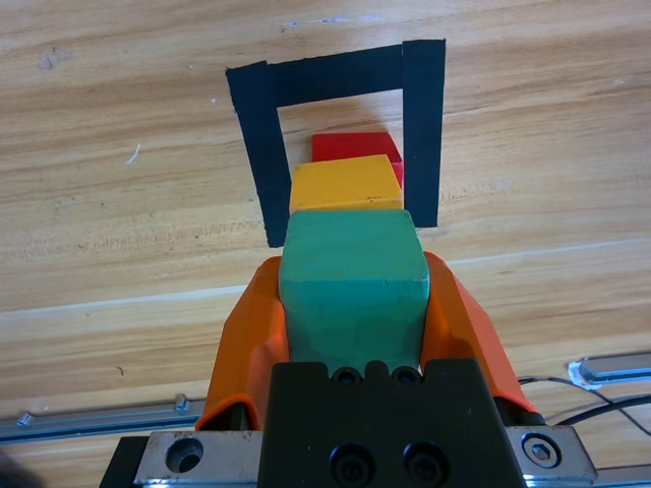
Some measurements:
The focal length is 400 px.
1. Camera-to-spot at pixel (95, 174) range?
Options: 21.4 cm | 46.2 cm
21.4 cm
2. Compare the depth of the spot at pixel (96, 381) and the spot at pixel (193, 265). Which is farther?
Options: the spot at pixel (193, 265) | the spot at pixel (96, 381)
the spot at pixel (96, 381)
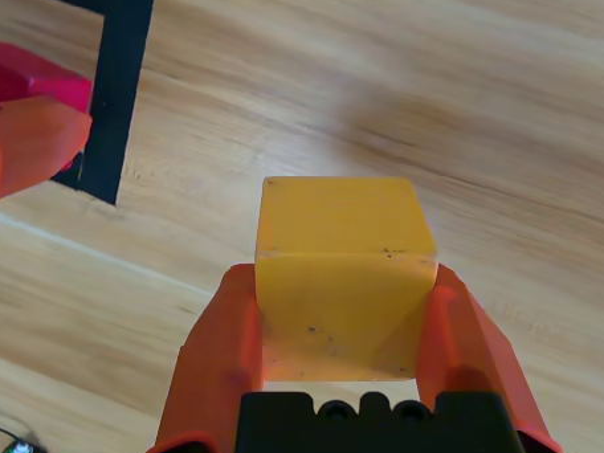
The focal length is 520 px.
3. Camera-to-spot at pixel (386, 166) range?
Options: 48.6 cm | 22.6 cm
22.6 cm
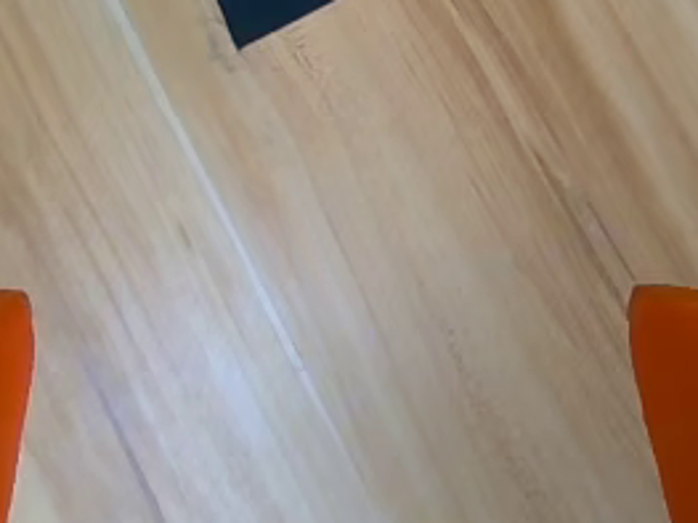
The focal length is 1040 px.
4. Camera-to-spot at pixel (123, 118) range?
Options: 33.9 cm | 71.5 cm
33.9 cm
